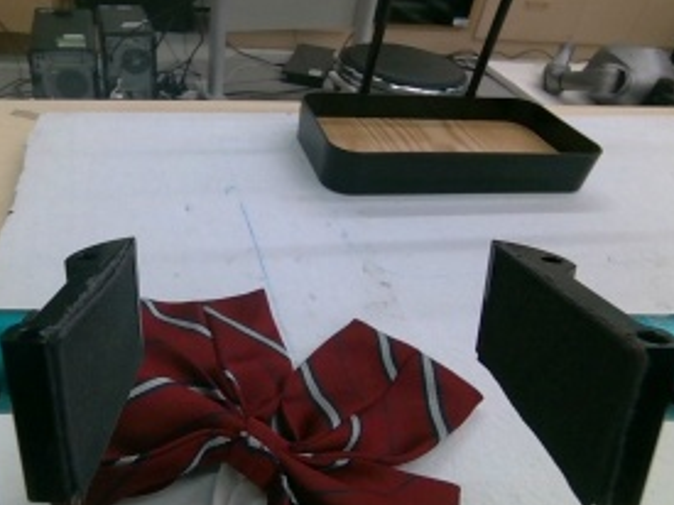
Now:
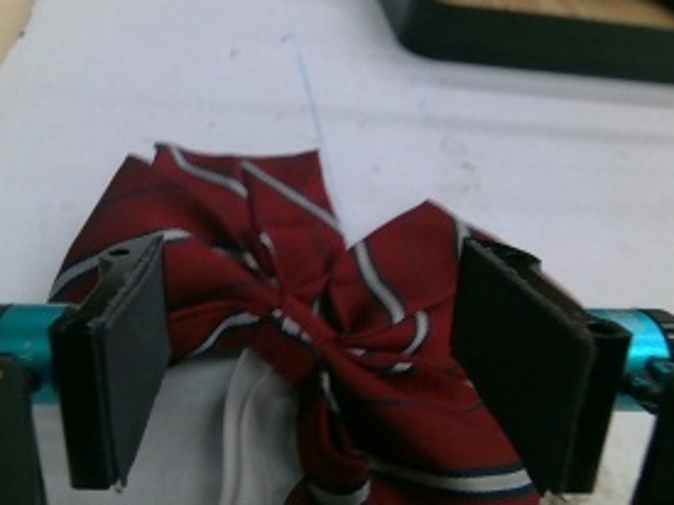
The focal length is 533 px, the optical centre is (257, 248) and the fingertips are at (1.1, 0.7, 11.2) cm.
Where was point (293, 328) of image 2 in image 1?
[256, 443]
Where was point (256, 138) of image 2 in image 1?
[213, 283]
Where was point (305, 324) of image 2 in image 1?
[265, 439]
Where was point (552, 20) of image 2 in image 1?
[437, 157]
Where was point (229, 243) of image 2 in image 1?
[201, 382]
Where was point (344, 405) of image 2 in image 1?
[300, 498]
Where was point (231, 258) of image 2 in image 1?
[204, 394]
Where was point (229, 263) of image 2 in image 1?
[202, 398]
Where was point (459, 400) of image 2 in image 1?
[389, 483]
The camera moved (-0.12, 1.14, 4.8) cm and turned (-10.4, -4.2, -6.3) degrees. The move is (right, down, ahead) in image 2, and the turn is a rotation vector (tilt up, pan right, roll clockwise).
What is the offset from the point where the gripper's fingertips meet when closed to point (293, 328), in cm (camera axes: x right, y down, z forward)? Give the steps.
In image 1: (256, 443)
Lens distortion: small
Without the rotation = (256, 443) rotated by (10.4, 4.2, 6.3) degrees = (279, 340)
Shift in x = 279 − 293 = -14 px
Pixels from centre = 279 − 257 = 22 px
Depth = (focal length × move right − pixels from centre × move ahead) ÷ shift = (533 × (-0.12) − 22 × 4.8) ÷ (-14) = (-63.96 − 105.6) ÷ (-14) = -169.56 ÷ (-14) = 12.1 cm
Right of the camera = (x − centre x) × depth ÷ focal length = (293 − 257) × 12.1 ÷ 533 = 0.8 cm
Down from the camera = (y − centre y) × depth ÷ focal length = (328 − 248) × 12.1 ÷ 533 = 1.8 cm
Offset = (right, down, depth) − fingertips = (0.8, 1.8, 12.1) − (1.1, 0.7, 11.2) = (-0.3, 1.1, 0.9) cm
Would the fingertips close on that exact spot? maybe
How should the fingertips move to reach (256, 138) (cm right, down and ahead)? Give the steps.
In image 1: (213, 283)
Lens distortion: small
Without the rotation = (213, 283) rotated by (10.4, 4.2, 6.3) degrees = (254, 183)
Shift in y = 183 − 138 = 45 px
Pixels from centre = 183 − 248 = -65 px
Depth = (focal length × move down − pixels from centre × move ahead) ÷ shift = (533 × 1.14 − (-65) × 4.8) ÷ 45 = (607.62 − (-312)) ÷ 45 = 919.62 ÷ 45 = 20.4 cm
Right of the camera = (x − centre x) × depth ÷ focal length = (256 − 257) × 20.4 ÷ 533 = 0.0 cm
Down from the camera = (y − centre y) × depth ÷ focal length = (138 − 248) × 20.4 ÷ 533 = -4.2 cm
Offset = (right, down, depth) − fingertips = (0.0, -4.2, 20.4) − (1.1, 0.7, 11.2) = (-1.1, -4.9, 9.2) cm
Would the fingertips close on that exact spot? no
